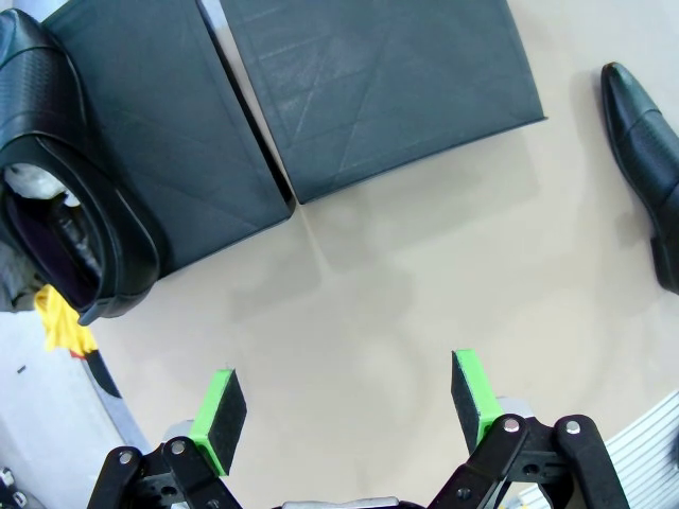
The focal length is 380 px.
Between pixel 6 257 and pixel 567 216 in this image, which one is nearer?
pixel 567 216

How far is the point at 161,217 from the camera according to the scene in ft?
0.874

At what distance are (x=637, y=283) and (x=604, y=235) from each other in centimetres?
7.8

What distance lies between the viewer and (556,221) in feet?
1.113

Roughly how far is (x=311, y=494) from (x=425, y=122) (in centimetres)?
38.0

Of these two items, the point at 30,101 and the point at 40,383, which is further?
the point at 40,383

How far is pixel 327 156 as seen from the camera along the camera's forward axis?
0.884 ft

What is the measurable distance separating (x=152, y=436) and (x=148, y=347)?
106 millimetres

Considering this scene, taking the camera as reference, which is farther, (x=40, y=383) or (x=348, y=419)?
(x=40, y=383)

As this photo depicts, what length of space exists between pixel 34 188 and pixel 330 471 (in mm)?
369

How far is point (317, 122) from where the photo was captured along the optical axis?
261 mm

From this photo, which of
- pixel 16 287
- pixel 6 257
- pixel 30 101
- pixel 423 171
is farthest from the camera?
pixel 16 287

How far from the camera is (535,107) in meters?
0.269

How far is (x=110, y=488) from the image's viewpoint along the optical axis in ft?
0.240

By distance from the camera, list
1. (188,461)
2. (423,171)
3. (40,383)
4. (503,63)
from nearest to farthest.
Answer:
(188,461) → (503,63) → (423,171) → (40,383)

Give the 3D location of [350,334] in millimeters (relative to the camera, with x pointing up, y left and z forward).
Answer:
(-68, -9, 348)

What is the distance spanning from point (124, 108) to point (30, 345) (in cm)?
169.8

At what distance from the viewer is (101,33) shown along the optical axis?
0.214m

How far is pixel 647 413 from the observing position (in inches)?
14.13

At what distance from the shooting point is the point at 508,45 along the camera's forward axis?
0.828 feet

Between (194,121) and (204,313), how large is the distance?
17.9cm

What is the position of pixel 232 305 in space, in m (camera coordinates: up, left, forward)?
(-0.042, 0.099, 0.345)

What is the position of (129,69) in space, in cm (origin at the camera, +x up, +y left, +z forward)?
(14.0, 15.4, 22.8)
